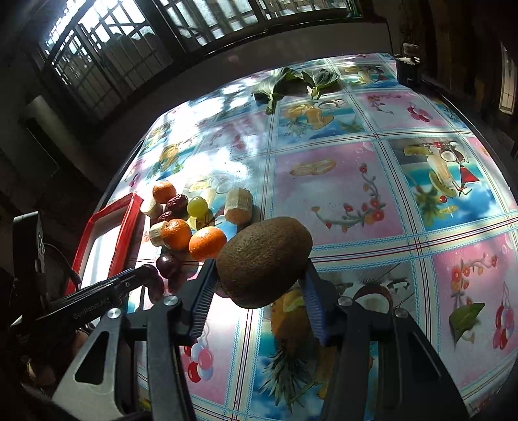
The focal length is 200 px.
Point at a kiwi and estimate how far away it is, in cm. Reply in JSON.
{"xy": [265, 259], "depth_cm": 9.7}
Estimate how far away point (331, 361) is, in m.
0.10
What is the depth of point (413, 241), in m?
0.13
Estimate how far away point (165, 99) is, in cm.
120.9
